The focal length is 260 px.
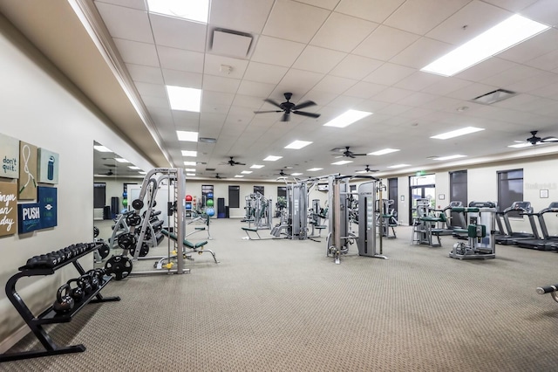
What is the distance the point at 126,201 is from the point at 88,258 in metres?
2.37

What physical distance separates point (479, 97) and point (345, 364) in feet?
14.8

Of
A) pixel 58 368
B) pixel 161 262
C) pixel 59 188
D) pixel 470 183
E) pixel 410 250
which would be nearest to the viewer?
pixel 58 368

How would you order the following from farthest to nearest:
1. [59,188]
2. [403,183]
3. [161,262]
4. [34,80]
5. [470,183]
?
[403,183], [470,183], [161,262], [59,188], [34,80]

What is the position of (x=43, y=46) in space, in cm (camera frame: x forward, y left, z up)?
(256, 232, 137)

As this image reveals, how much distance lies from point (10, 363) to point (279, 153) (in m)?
7.85

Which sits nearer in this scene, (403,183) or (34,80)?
(34,80)

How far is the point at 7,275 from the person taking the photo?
2186 millimetres

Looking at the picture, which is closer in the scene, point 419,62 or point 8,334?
point 8,334

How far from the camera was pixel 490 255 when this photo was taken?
5.59m

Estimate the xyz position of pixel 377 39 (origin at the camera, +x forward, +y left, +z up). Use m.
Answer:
(2.78, -1.05, 1.56)

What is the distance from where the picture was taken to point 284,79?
147 inches

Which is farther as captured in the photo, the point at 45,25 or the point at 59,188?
the point at 59,188

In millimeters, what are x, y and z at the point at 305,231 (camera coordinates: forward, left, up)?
(8320, -850, -1463)

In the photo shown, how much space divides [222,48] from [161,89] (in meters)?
1.62

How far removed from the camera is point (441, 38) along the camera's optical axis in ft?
8.95

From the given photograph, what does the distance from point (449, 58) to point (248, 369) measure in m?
3.87

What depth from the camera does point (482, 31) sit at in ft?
8.55

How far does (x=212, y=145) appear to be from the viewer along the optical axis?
7977mm

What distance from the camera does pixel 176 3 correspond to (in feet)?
7.52

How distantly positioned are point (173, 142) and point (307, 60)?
558 cm

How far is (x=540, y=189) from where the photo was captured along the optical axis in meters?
8.27

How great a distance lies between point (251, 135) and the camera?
684 cm
